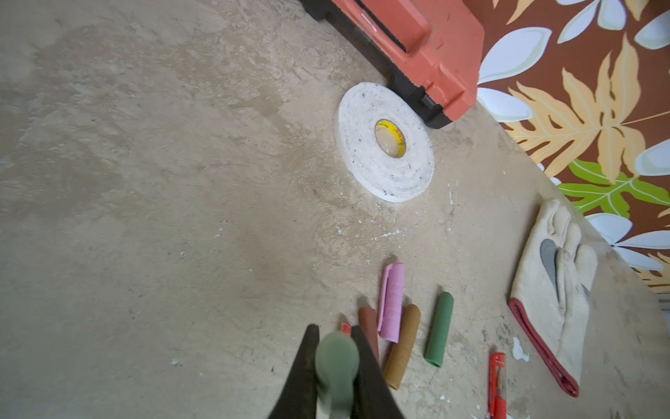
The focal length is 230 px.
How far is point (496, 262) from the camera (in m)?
0.280
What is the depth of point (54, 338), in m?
0.105
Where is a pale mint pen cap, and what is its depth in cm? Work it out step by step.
Pixel: (337, 359)
Endpoints: (315, 374), (356, 374)
Size in pixels = 356 - 315 = 41 px
Actual size ≈ 1.1 cm
Depth = focal length × actual size / size in pixels = 230 × 1.1 / 41 = 6.2 cm
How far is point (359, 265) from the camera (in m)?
0.189
